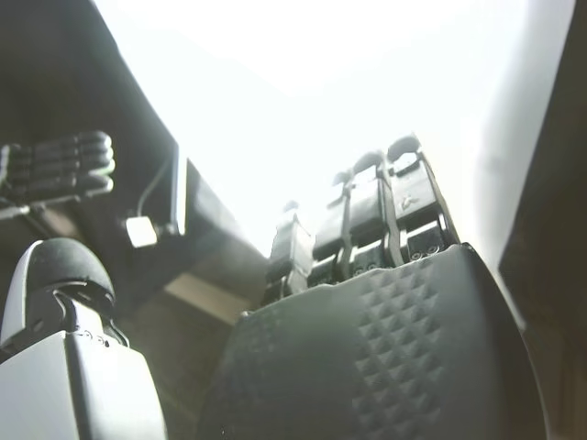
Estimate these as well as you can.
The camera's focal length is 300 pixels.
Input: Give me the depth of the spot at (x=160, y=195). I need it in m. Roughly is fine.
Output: 0.66
